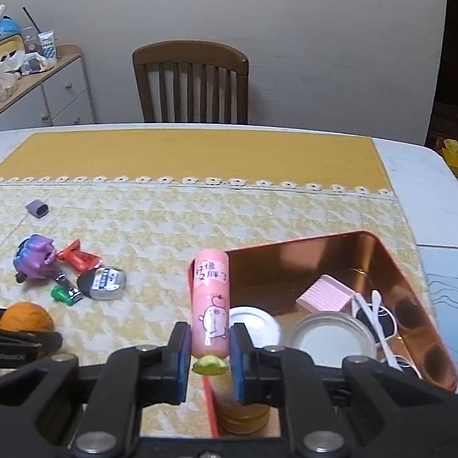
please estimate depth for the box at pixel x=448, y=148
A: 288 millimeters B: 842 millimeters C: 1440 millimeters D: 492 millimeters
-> C: 1440 millimeters
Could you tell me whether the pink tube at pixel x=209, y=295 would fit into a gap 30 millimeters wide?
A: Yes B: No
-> A: Yes
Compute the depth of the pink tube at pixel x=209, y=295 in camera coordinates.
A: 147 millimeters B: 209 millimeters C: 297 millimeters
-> A: 147 millimeters
